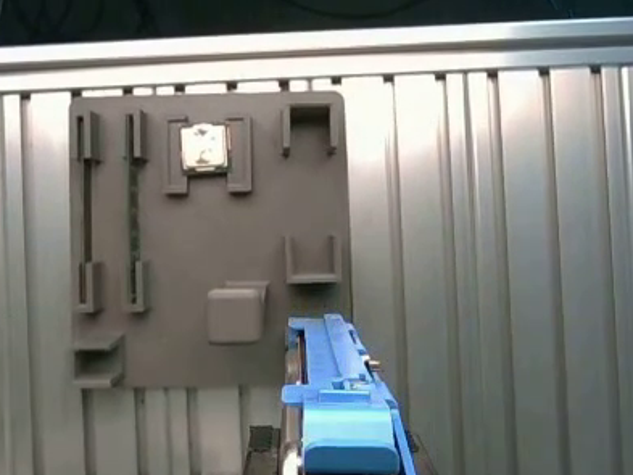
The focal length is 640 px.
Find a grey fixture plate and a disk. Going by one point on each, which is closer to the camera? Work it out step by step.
Grey fixture plate: at (208, 239), depth ~ 47.5 cm
Disk: at (334, 435), depth ~ 11.9 cm
Comparison: 11.9 < 47.5
Answer: disk
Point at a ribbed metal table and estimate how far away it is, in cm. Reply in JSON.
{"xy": [543, 235], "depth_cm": 48.3}
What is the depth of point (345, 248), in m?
0.48
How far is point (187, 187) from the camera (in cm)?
47.1
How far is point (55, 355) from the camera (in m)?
0.48
